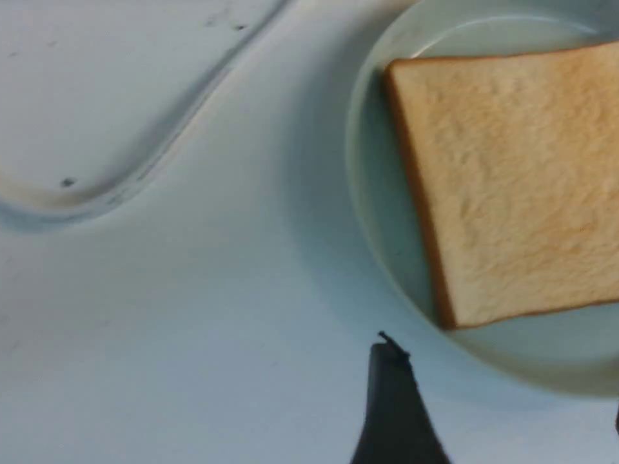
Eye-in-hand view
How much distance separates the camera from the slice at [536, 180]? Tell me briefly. The slice at [536, 180] sits 9.3 inches from the camera.
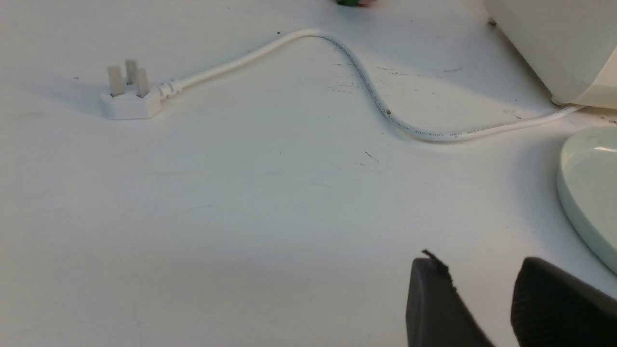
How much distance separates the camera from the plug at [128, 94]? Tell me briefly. The plug at [128, 94] sits 11.5 inches from the camera.
